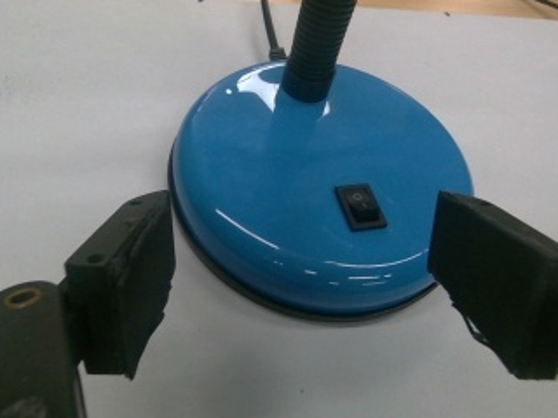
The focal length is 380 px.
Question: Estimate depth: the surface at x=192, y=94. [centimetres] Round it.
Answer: 21 centimetres.

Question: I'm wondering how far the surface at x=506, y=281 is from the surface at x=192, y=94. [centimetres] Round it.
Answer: 18 centimetres.

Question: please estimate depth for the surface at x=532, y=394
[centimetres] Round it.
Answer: 15 centimetres.

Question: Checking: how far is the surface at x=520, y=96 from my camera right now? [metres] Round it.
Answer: 0.27 metres.

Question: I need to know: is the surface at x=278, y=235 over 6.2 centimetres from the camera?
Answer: Yes.

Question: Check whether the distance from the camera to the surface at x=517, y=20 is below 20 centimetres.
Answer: No.

